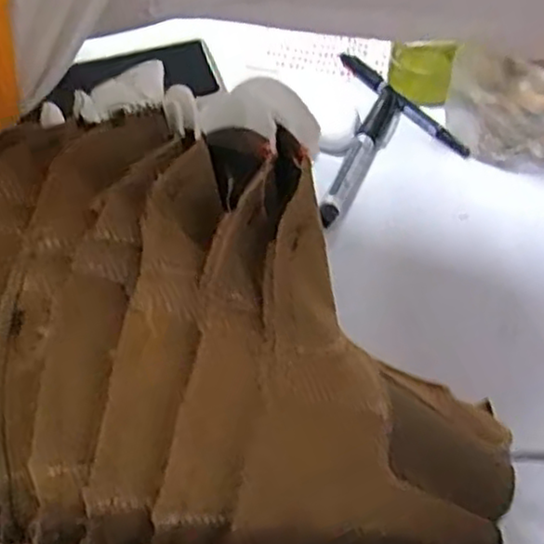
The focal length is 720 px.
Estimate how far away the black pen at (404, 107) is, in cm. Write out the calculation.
Edge pixels: (340, 53), (468, 157)
Physical size parallel to the image plane ≈ 13.0 cm
Size in pixels = √((468 − 340)² + (157 − 53)²) = 165 px
Distance from the camera = focal length × physical size ÷ size in pixels = 720 × 13.0 ÷ 165 = 56.7 cm
